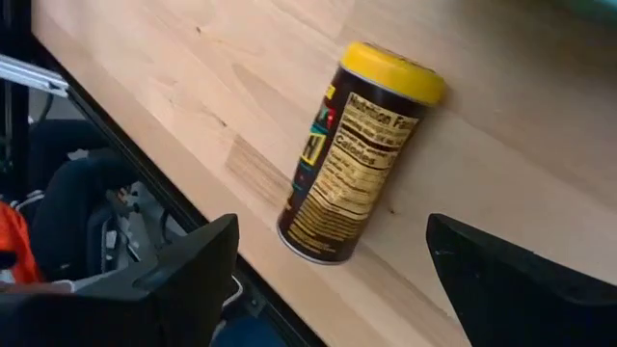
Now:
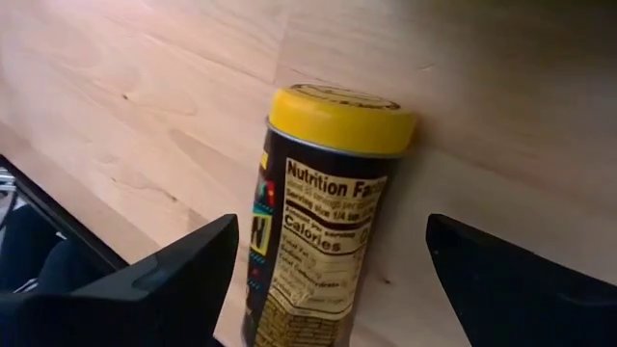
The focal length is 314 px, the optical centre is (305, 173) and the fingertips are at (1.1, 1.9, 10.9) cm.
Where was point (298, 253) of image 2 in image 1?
[340, 165]
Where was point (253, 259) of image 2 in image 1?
[302, 167]
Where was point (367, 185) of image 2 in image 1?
[404, 120]
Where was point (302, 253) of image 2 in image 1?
[344, 164]
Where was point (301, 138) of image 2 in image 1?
[367, 77]
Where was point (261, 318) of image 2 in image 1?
[299, 212]
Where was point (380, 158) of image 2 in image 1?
[419, 103]
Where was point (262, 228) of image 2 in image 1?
[315, 145]
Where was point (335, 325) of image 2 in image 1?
[354, 223]
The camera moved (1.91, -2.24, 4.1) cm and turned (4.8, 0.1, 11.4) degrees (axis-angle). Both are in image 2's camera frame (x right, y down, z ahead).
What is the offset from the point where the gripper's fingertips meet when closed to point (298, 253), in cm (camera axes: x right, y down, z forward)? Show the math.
In image 1: (340, 165)
Lens distortion: small
With the camera's turn undone = (340, 165) rotated by (-4.8, -0.1, -11.4) degrees = (340, 184)
Parallax in y = 184 - 253 = -69 px
Pixels from centre = 184 - 173 = 11 px
Depth = (focal length * move down - pixels from centre * move ahead) / parallax = (314 * (-2.24) - 11 * 4.1) / (-69) = (-703.36 - 45.1) / (-69) = -748.46 / (-69) = 10.8 cm
Right of the camera = (x - centre x) * depth / focal length = (298 - 305) * 10.8 / 314 = -0.2 cm
Down from the camera = (y - centre y) * depth / focal length = (253 - 173) * 10.8 / 314 = 2.8 cm
Offset = (right, down, depth) - fingertips = (-0.2, 2.8, 10.8) - (1.1, 1.9, 10.9) = (-1.3, 0.9, -0.1) cm
If I closed now, would that point be between the fingertips? yes
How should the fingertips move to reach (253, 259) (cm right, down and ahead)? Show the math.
In image 1: (302, 167)
Lens distortion: small
With the camera's turn undone = (302, 167) rotated by (-4.8, -0.1, -11.4) degrees = (303, 194)
Parallax in y = 194 - 259 = -65 px
Pixels from centre = 194 - 173 = 21 px
Depth = (focal length * move down - pixels from centre * move ahead) / parallax = (314 * (-2.24) - 21 * 4.1) / (-65) = (-703.36 - 86.1) / (-65) = -789.46 / (-65) = 12.1 cm
Right of the camera = (x - centre x) * depth / focal length = (253 - 305) * 12.1 / 314 = -2.0 cm
Down from the camera = (y - centre y) * depth / focal length = (259 - 173) * 12.1 / 314 = 3.3 cm
Offset = (right, down, depth) - fingertips = (-2.0, 3.3, 12.1) - (1.1, 1.9, 10.9) = (-3.1, 1.4, 1.2) cm
If I closed now, would that point be between the fingertips? no
